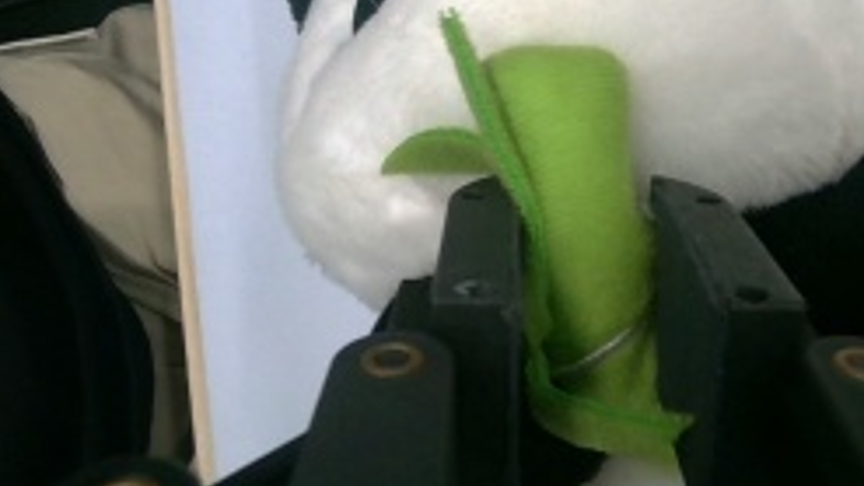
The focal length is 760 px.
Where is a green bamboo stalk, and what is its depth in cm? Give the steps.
Position in the image: (571, 183)
Edge pixels: (493, 53), (562, 438)
Span in the image = sqrt((562 - 493)**2 + (438 - 53)**2) = 391 px
True span ~ 4.7 cm
Depth = focal length * true span / span in the image = 760 * 4.7 / 391 = 9.1 cm
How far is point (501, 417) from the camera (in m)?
0.077
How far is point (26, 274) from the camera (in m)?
0.292
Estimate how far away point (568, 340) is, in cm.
9.4
